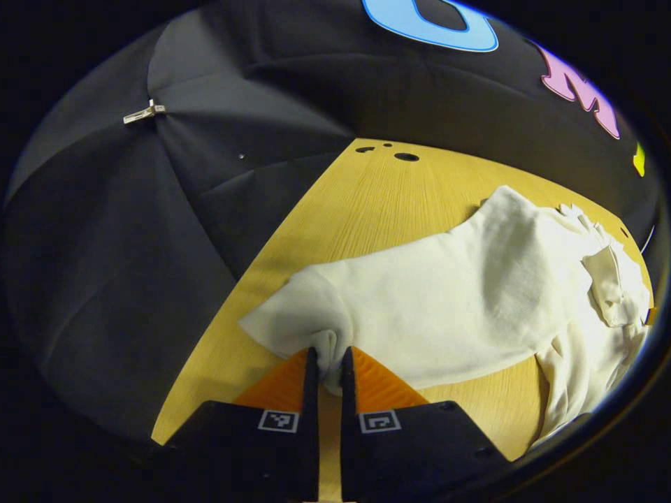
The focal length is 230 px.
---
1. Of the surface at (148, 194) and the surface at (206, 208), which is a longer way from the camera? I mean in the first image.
surface at (206, 208)
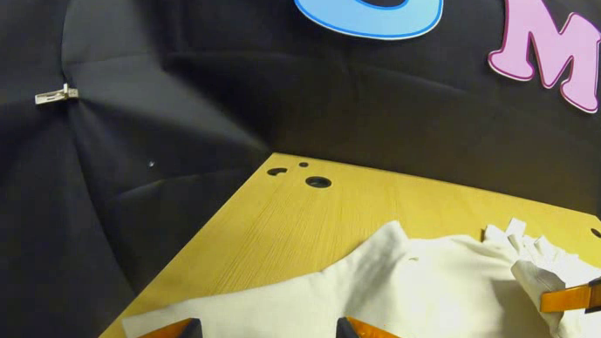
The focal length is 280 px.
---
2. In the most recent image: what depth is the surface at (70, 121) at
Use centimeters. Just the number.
42.3
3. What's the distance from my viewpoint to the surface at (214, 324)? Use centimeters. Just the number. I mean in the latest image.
22.8
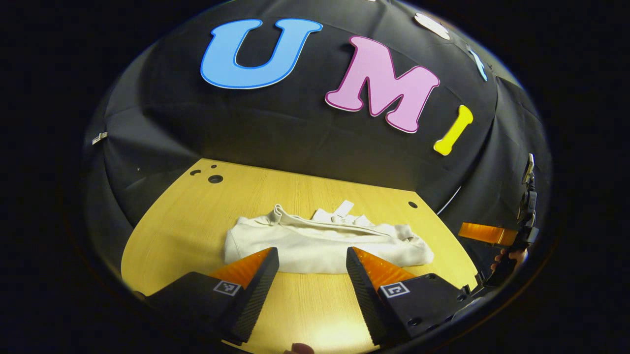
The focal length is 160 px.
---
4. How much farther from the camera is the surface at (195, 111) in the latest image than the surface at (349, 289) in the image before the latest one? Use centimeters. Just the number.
7.0
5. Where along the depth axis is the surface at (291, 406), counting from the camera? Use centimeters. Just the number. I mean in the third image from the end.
7.2
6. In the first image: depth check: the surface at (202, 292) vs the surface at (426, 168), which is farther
surface at (202, 292)
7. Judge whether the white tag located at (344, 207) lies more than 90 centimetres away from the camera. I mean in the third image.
No.
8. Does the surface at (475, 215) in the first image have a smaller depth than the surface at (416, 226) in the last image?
Yes.
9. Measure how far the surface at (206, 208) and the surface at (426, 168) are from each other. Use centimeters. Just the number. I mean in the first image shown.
48.5
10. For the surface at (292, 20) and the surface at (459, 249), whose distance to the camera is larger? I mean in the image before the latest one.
surface at (292, 20)
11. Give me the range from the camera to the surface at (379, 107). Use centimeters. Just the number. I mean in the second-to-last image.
57.8
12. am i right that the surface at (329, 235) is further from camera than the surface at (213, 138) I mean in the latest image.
No.
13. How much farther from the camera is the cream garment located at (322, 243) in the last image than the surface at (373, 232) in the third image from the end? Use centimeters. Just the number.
5.2
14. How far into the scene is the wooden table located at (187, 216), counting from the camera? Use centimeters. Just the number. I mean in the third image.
31.0
